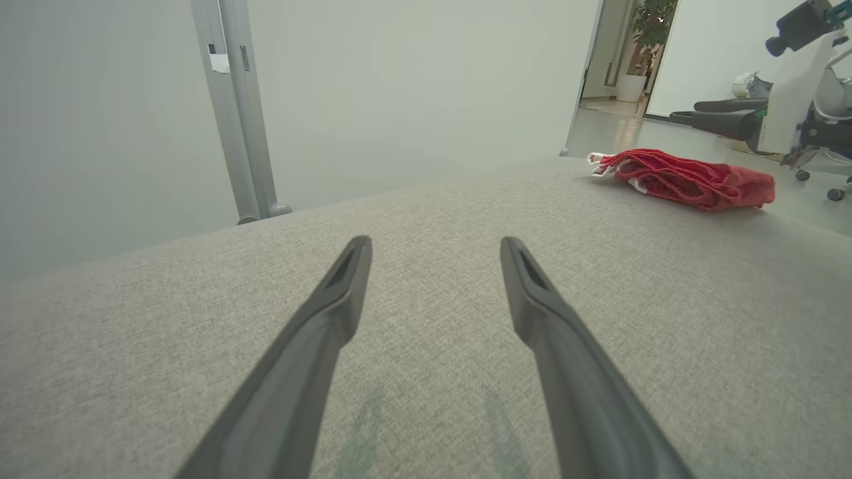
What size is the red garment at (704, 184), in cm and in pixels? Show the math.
Actual size ≈ 20.5 cm
Edges: (589, 161), (773, 199)
Size in pixels = √((773 − 589)² + (199 − 161)²) = 188 px
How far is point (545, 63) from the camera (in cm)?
90.9
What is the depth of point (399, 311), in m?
0.173
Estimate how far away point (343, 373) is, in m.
0.137
